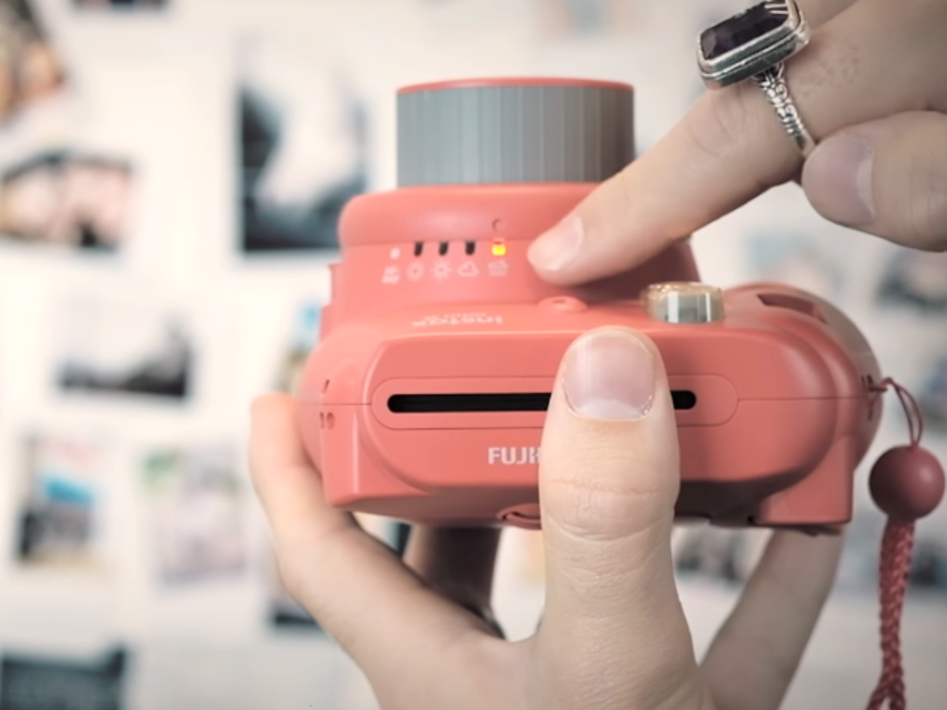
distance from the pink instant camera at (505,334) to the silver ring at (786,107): 0.07 metres
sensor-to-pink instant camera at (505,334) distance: 0.42 metres
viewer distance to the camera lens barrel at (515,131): 0.48 metres
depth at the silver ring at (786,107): 0.43 metres
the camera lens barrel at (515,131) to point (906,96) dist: 0.09 metres
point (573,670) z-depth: 0.43 metres
